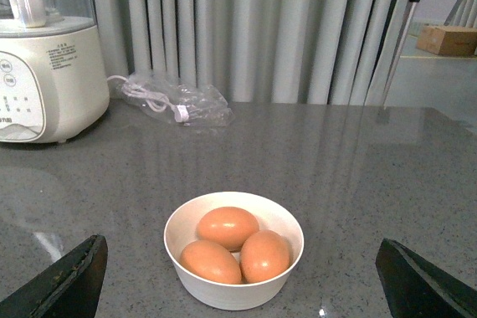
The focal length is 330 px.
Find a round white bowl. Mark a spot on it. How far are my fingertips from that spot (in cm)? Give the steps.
Where the fingertips would meet: at (235, 248), depth ≈ 10.0 cm
Round white bowl: at (273, 217), depth ≈ 31.5 cm
Forward = object depth - fingertip depth = 31.5 - 10.0 = 21.5 cm
Right of the fingertips ≈ 5.2 cm
Down from the fingertips ≈ 1.9 cm
Straight-line distance = sqrt(forward^2 + right^2 + down^2) = sqrt(21.5^2 + 5.2^2 + 1.9^2) = 22.2 cm
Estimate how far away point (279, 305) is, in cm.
28.1
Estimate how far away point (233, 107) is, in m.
0.70
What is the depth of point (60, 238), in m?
0.35
